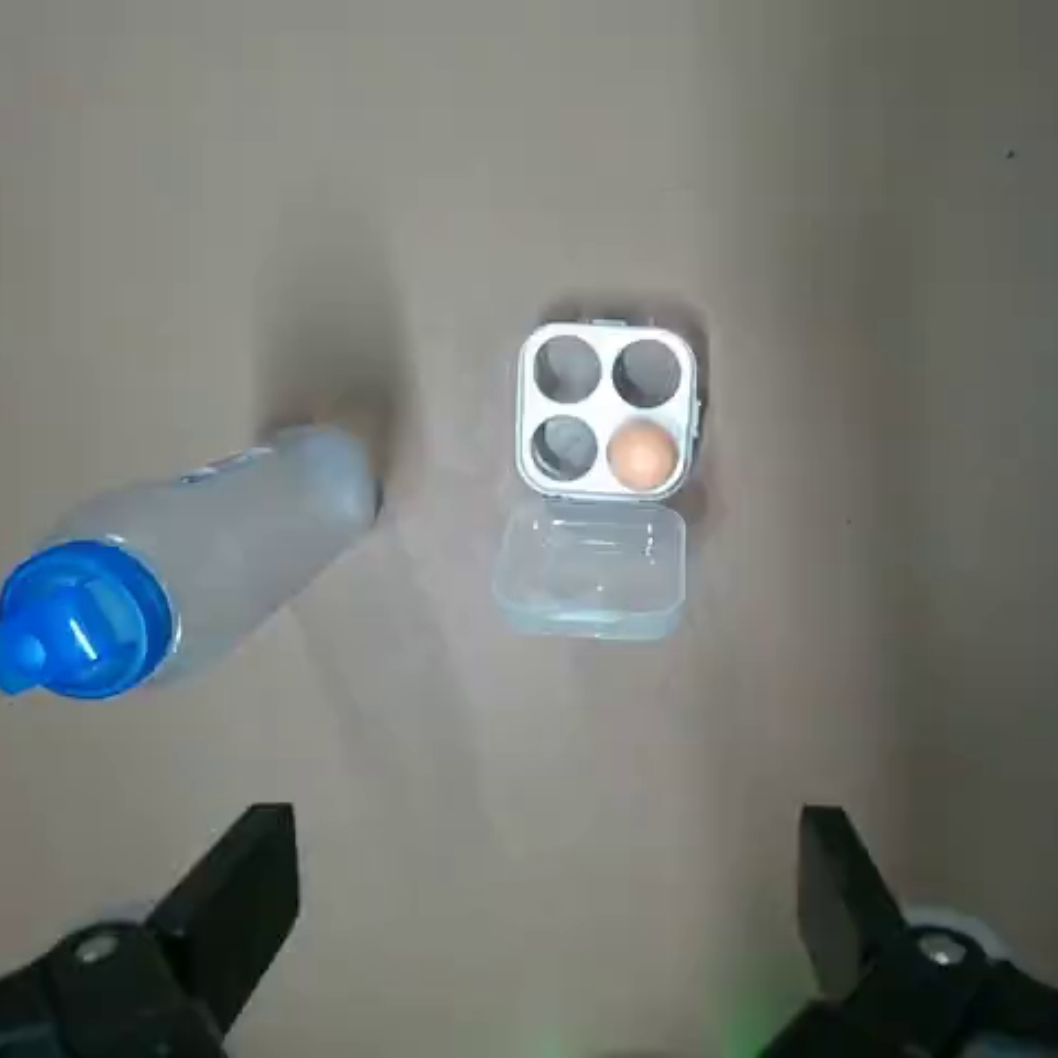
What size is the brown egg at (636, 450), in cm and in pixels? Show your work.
Physical size ≈ 4.1 cm
Edges: (617, 431), (667, 481)
Size in pixels = √((667 - 617)² + (481 - 431)²) = 71 px
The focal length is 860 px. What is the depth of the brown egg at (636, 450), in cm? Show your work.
Distance = focal length × physical size / size in pixels = 860 × 4.1 / 71 = 49.7 cm
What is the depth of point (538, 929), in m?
0.635
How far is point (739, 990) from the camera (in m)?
0.638
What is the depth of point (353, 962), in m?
0.654
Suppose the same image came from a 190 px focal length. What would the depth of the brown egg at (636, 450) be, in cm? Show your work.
Distance = focal length × physical size / size in pixels = 190 × 4.1 / 71 = 11.0 cm
